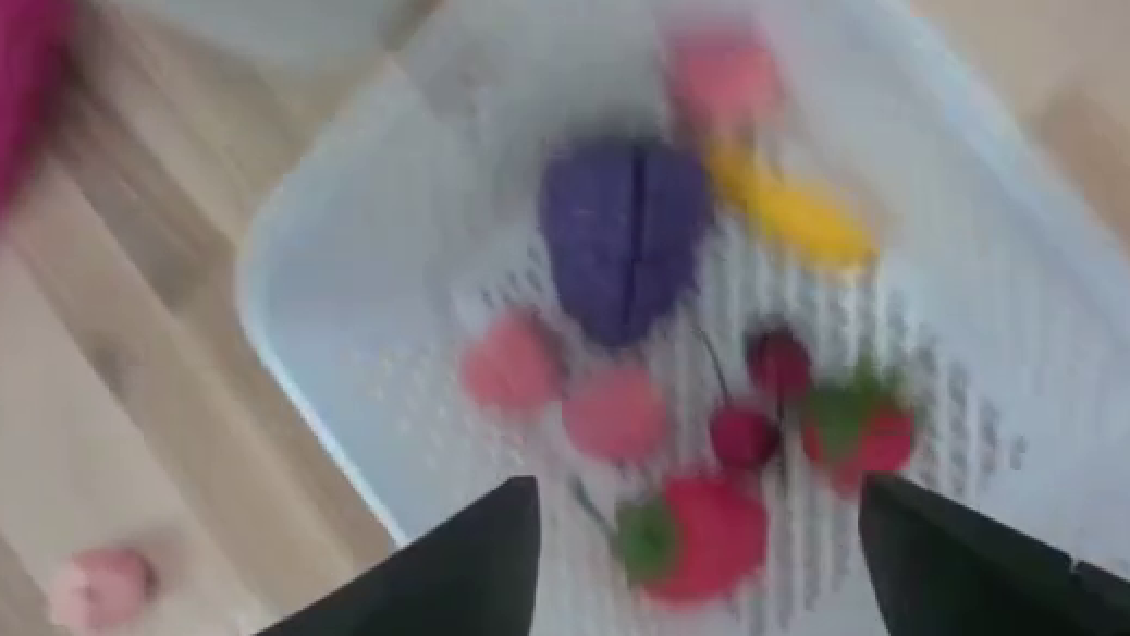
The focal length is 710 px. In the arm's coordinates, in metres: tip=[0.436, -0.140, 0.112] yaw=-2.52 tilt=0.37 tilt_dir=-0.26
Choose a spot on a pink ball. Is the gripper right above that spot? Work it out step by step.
Pink ball: pixel (615, 406)
Going straight down, the gripper lands at: (753, 413)
Offset right in the picture ≈ -0.041 m
Offset up in the picture ≈ 0.001 m
Picture right, in the arm's axes = (cos(yaw), sin(yaw)) = (cos(-2.52), sin(-2.52)) = (-0.813, -0.582)
Picture up, in the arm's axes = (-sin(yaw), cos(yaw)) = (0.582, -0.813)
Move = offset right × picture right + offset up × picture up = -0.041 × (-0.813, -0.582) + 0.001 × (0.582, -0.813) = (0.034, 0.023) m
Goal = tip + move = (0.436, -0.140) + (0.034, 0.023) = (0.470, -0.117) m
Distance to move = √(0.034² + 0.023²) = 0.041 m
Lined up (within 0.02 m)? 0.041 ≥ 0.02, so no
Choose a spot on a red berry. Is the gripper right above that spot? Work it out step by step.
Red berry: pixel (745, 436)
Going straight down, the gripper lands at: (753, 413)
Offset right in the picture ≈ -0.002 m
Offset up in the picture ≈ -0.007 m
Picture right, in the arm's axes = (cos(yaw), sin(yaw)) = (cos(-2.52), sin(-2.52)) = (-0.813, -0.582)
Picture up, in the arm's axes = (-sin(yaw), cos(yaw)) = (0.582, -0.813)
Move = offset right × picture right + offset up × picture up = -0.002 × (-0.813, -0.582) + (-0.007) × (0.582, -0.813) = (-0.002, 0.007) m
Goal = tip + move = (0.436, -0.140) + (-0.002, 0.007) = (0.434, -0.133) m
Distance to move = √((-0.002)² + 0.007²) = 0.007 m
Lined up (within 0.02 m)? 0.007 < 0.02, so yes
